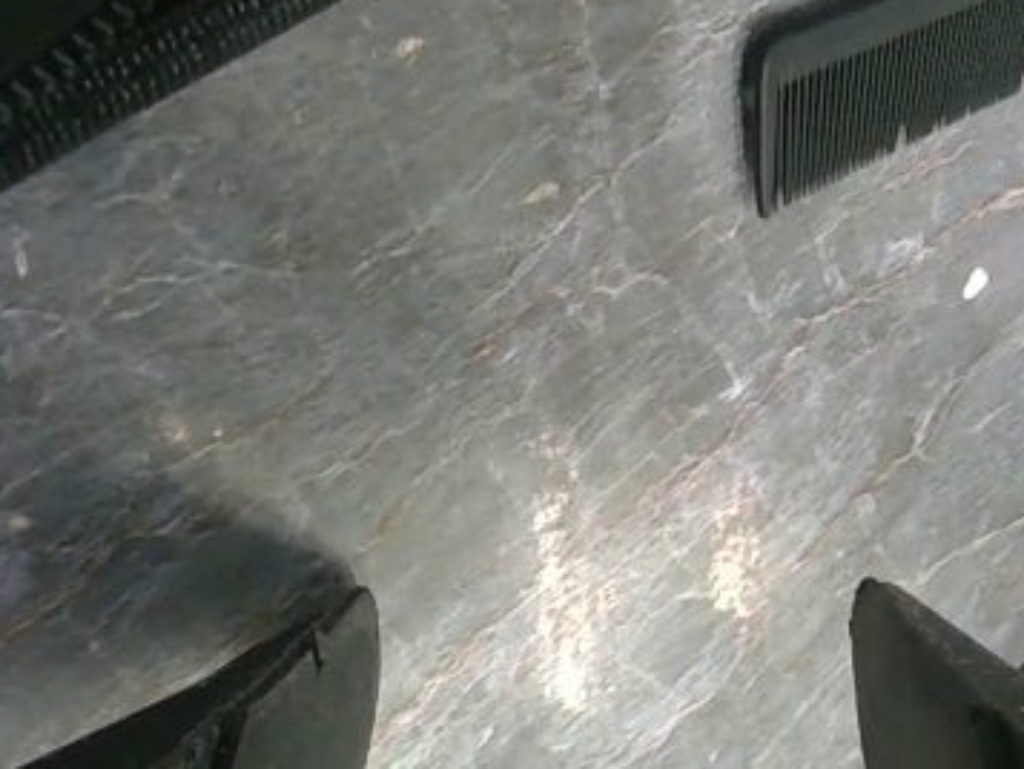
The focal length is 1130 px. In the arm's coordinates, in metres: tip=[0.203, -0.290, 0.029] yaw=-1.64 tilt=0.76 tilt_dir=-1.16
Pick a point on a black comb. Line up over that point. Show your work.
Black comb: pixel (867, 70)
Going straight down, the gripper lands at: (506, 536)
Error right in the image ≈ 0.066 m
Error up in the image ≈ 0.058 m
Image right, in the arm's axes = (cos(yaw), sin(yaw)) = (cos(-1.64), sin(-1.64)) = (-0.069, -0.998)
Image up, in the arm's axes = (-sin(yaw), cos(yaw)) = (0.998, -0.069)
Move = error right × image right + error up × image up = 0.066 × (-0.069, -0.998) + 0.058 × (0.998, -0.069) = (0.053, -0.070) m
New position = tip + move = (0.203, -0.290) + (0.053, -0.070) = (0.256, -0.360) m
Length of the move = √(0.053² + (-0.070)²) = 0.088 m
Lined up before the move (within 0.02 m)? 0.088 ≥ 0.02, so no
